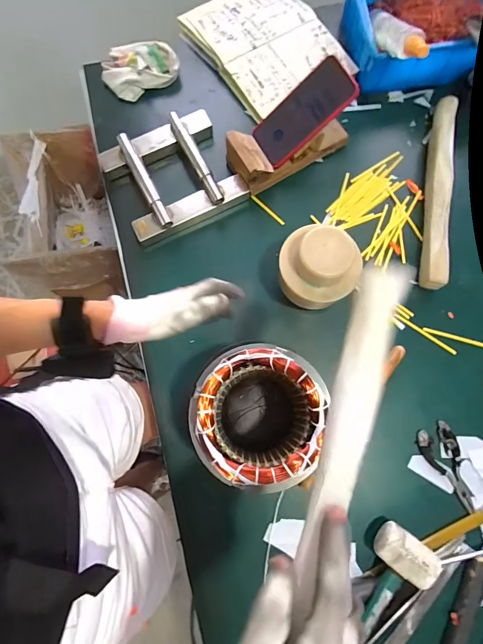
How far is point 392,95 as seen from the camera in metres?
0.64

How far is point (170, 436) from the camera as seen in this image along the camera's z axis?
1.800 feet

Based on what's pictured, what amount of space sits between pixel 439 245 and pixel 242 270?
11.95 inches

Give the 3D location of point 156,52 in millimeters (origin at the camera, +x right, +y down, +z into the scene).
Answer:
(-147, -466, 609)

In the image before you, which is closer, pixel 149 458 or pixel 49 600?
pixel 49 600

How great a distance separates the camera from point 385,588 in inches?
17.40

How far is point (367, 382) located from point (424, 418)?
338mm

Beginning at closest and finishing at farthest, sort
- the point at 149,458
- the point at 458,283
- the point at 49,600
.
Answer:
the point at 49,600, the point at 458,283, the point at 149,458

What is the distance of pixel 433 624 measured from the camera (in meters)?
0.46

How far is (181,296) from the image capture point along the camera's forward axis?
1.279 ft

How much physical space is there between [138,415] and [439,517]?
1.558 feet

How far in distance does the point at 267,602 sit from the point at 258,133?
60.4 centimetres

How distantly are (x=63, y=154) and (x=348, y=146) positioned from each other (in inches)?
32.74

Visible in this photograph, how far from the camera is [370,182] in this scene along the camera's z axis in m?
0.60

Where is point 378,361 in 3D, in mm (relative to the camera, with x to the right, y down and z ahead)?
(99, 28, 254)

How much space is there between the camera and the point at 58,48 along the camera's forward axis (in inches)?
59.11

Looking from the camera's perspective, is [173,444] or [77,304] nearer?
[77,304]

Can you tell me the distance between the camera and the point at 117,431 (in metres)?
0.53

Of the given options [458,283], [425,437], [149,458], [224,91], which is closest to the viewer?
[425,437]

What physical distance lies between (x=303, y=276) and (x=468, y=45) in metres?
0.49

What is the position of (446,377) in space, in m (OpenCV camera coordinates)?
(0.314, 0.084, 0.538)

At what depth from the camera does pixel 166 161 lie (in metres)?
0.61

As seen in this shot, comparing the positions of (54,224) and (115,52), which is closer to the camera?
(115,52)
